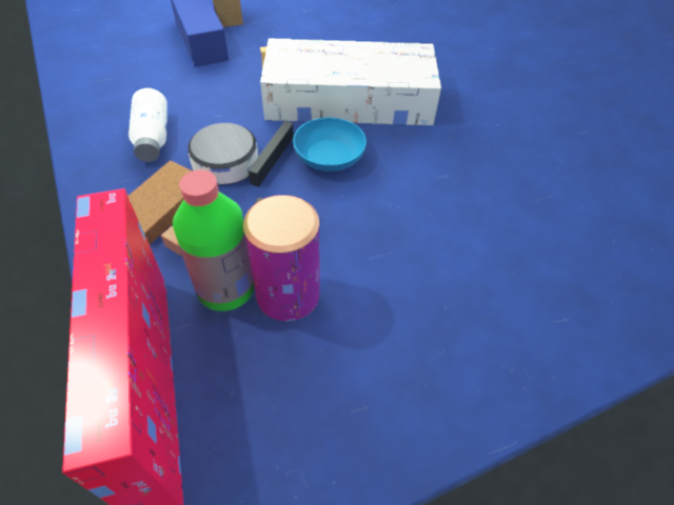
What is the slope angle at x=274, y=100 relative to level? Around 90°.
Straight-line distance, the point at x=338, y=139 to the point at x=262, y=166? Around 12.1 cm.
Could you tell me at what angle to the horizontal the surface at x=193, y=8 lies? Around 0°.
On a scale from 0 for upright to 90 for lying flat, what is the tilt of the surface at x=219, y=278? Around 0°.
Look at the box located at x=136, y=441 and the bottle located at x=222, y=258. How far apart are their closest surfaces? Around 3.0 cm.
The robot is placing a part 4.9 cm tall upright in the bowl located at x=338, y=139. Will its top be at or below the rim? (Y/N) N.
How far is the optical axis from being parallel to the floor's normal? Around 38°.
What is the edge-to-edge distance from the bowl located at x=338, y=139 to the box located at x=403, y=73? Around 2.6 cm.
